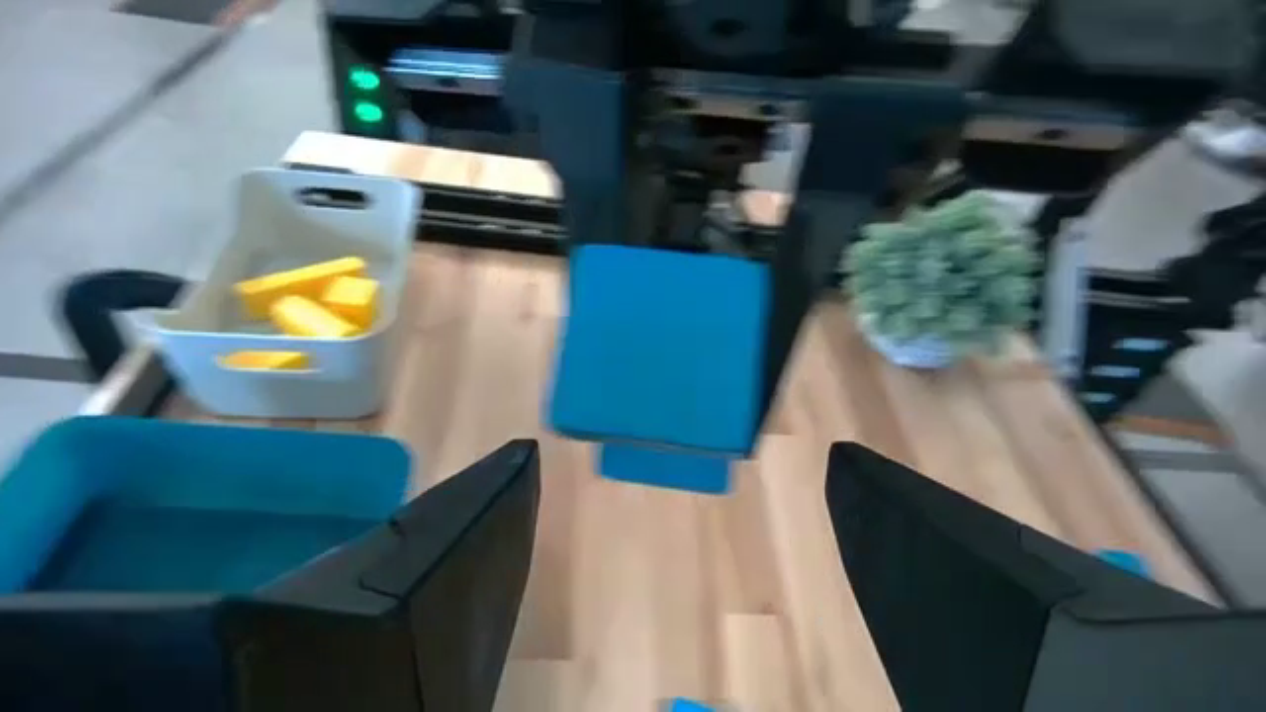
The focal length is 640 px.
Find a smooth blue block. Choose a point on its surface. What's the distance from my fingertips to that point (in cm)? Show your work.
Where the fingertips would meet: at (696, 474), depth ≈ 11.0 cm
Smooth blue block: at (657, 376), depth ≈ 13.5 cm
Forward = object depth − fingertip depth = 13.5 − 11.0 = 2.5 cm
Right of the fingertips ≈ -0.6 cm
Down from the fingertips ≈ -1.6 cm
Distance = √(forward² + right² + down²) = √(2.5² + (-0.6)² + (-1.6)²) = 3.0 cm
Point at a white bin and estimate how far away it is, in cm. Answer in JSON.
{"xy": [301, 228], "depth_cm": 52.5}
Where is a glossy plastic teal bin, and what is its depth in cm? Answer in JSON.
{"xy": [155, 507], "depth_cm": 36.6}
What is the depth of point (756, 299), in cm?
13.4
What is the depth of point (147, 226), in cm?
183.5
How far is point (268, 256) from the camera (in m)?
0.526
